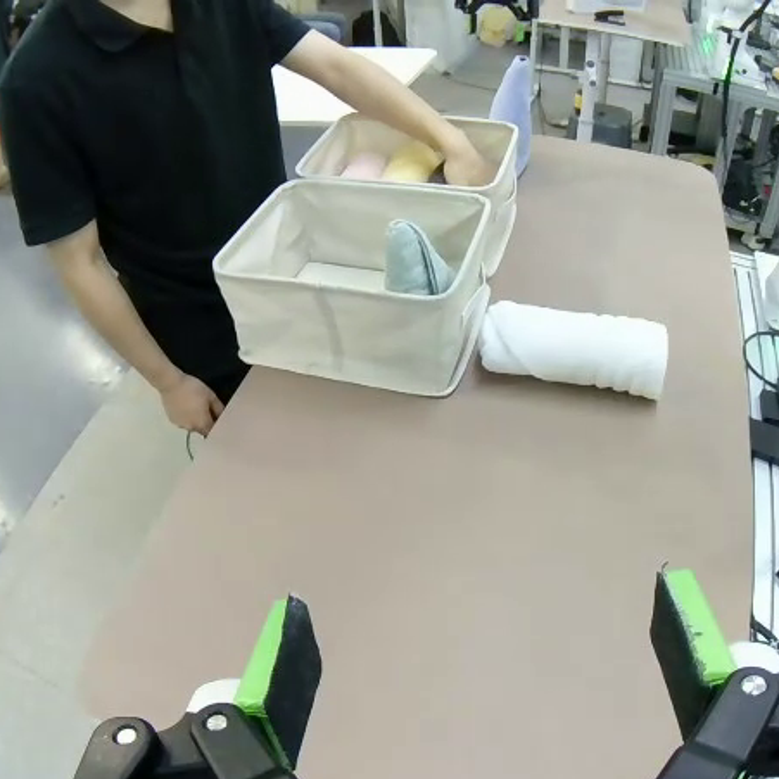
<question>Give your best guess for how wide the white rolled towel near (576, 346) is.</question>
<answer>7.9 centimetres.</answer>
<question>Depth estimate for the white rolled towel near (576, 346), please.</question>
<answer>65.9 centimetres.</answer>
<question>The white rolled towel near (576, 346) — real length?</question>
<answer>20.8 centimetres.</answer>
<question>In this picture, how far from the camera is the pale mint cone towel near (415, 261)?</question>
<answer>59.9 centimetres.</answer>
